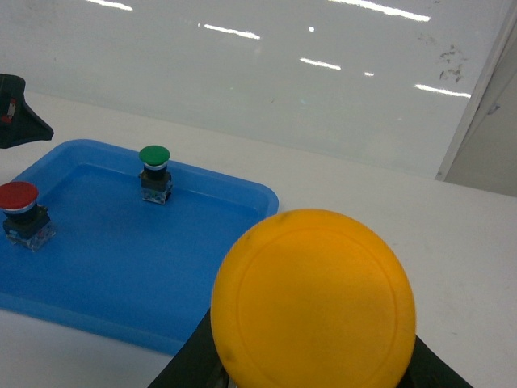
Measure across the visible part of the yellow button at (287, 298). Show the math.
Actual span ≈ 4.1 cm
Edge pixels: (212, 298), (414, 298)
Span in pixels = 414 − 212 = 202 px
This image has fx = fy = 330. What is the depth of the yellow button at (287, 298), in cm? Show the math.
Depth = focal length × actual span / span in pixels = 330 × 4.1 / 202 = 6.7 cm
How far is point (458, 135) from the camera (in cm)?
61.2
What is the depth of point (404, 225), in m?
0.511
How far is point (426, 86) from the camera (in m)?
0.579
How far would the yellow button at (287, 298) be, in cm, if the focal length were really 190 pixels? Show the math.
Depth = focal length × actual span / span in pixels = 190 × 4.1 / 202 = 3.9 cm
